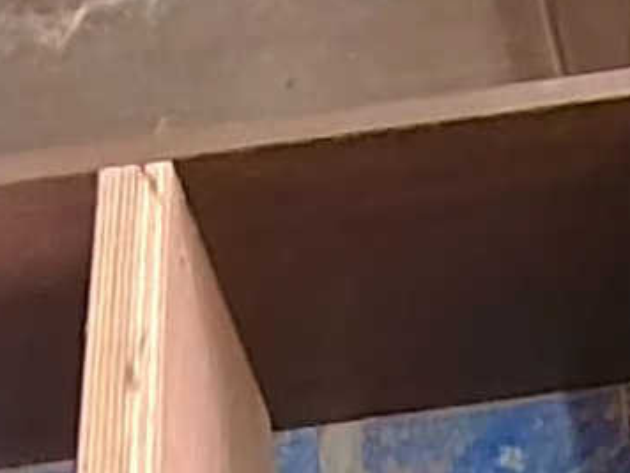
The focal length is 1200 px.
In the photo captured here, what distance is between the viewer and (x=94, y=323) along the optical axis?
0.610 m

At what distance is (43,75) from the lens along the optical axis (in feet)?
3.728

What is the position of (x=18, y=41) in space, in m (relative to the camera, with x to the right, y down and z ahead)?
(-0.278, -0.184, 1.169)

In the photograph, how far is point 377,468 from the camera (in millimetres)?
887

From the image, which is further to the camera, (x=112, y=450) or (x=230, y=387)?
(x=230, y=387)

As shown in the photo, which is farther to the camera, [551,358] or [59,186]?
[551,358]

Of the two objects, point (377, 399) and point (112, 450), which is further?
point (377, 399)

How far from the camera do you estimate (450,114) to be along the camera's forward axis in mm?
664

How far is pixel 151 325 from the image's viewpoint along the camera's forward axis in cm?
61.0

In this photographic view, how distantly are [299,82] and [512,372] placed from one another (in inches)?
14.14

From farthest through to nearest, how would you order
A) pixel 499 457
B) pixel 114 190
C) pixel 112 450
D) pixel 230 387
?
1. pixel 499 457
2. pixel 230 387
3. pixel 114 190
4. pixel 112 450

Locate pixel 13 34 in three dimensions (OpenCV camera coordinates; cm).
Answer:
(-28.4, -19.2, 117.5)

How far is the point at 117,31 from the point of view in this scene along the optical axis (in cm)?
115.8

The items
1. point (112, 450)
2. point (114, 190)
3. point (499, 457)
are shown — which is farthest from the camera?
point (499, 457)

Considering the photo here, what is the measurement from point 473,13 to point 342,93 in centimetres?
14.6

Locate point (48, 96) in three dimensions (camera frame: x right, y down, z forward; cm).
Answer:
(-23.9, -12.6, 111.6)

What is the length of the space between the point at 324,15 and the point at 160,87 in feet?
0.549

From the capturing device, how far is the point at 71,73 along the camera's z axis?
3.718ft

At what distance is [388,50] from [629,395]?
39.8 centimetres

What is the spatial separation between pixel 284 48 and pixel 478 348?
383 mm

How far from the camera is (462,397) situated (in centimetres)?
90.9

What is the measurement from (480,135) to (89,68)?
555 mm

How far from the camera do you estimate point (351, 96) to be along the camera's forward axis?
3.584ft
